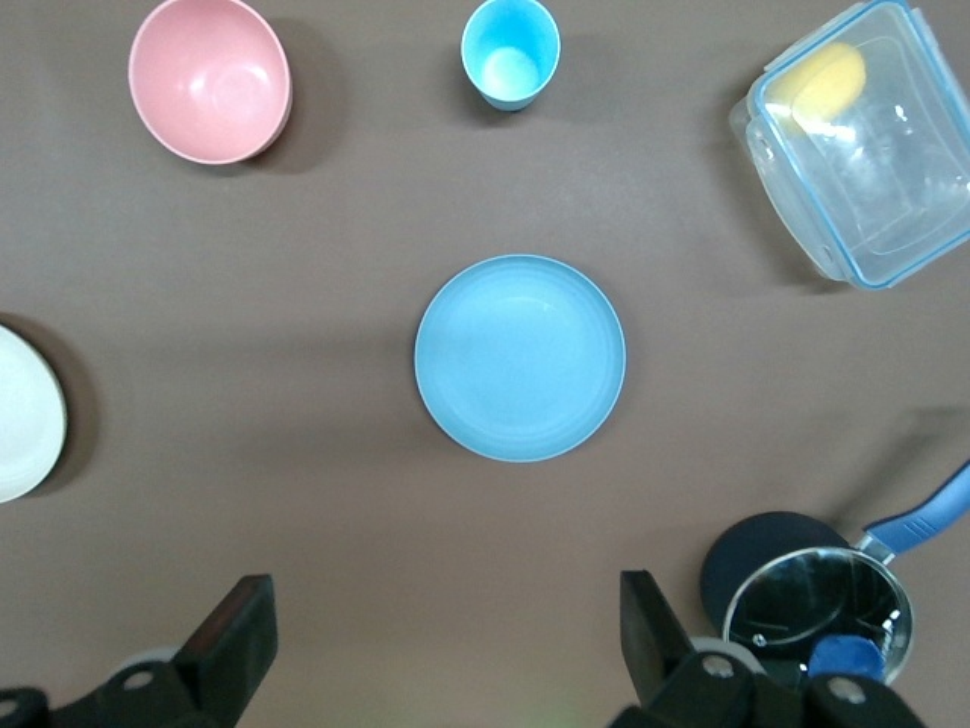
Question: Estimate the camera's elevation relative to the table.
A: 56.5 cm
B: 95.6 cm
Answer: A

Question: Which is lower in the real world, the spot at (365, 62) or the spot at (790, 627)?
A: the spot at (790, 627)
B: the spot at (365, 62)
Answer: B

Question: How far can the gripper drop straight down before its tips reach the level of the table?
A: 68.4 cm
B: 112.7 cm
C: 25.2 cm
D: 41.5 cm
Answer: D

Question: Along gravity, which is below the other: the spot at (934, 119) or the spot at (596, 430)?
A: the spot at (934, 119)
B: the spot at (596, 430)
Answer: B

